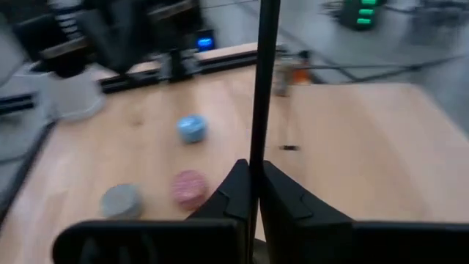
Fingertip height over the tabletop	12.5 cm
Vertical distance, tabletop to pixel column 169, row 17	14.3 cm
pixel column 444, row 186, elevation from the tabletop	0.0 cm
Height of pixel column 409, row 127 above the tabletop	0.0 cm
